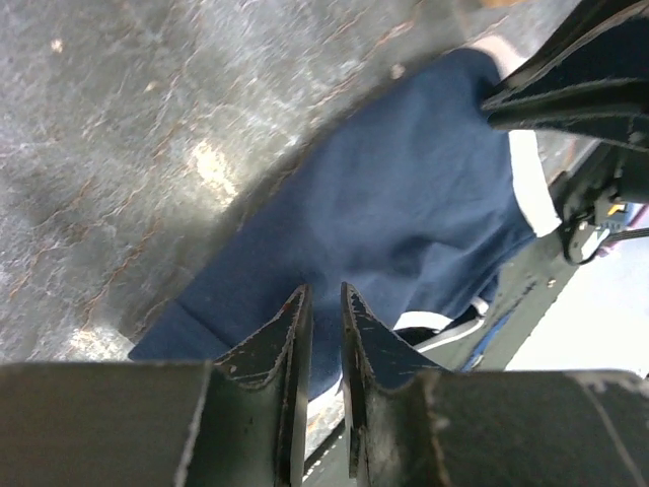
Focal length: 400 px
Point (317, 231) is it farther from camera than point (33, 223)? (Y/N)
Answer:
Y
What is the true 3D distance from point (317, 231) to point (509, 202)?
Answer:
Roughly 0.133 m.
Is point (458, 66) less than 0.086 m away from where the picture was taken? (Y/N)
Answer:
N
